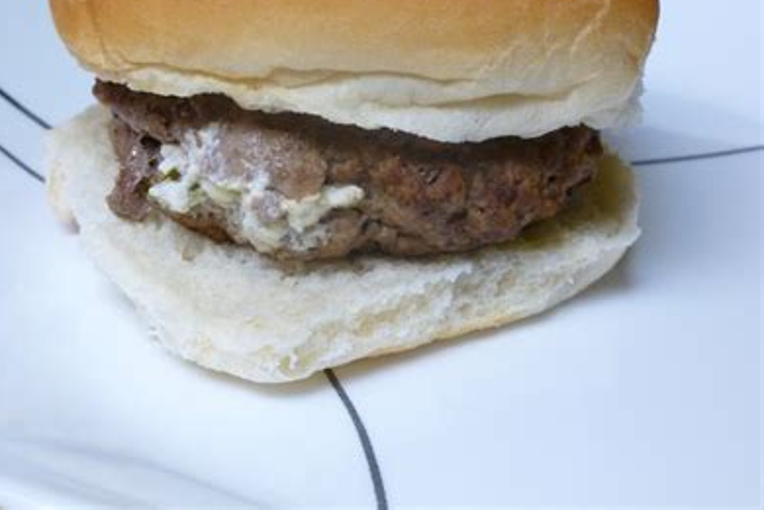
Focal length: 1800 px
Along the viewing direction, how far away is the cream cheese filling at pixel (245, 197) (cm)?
Approx. 30.5 cm.
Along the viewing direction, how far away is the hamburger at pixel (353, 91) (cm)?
Approx. 29.1 cm.
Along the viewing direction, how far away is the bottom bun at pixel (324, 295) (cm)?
Approx. 30.9 cm.
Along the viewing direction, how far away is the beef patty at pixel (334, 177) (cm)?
Approx. 30.3 cm.
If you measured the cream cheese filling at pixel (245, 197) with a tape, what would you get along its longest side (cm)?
Approx. 3.4 cm.
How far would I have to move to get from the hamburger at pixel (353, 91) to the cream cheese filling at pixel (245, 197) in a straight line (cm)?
Approx. 2.8 cm.
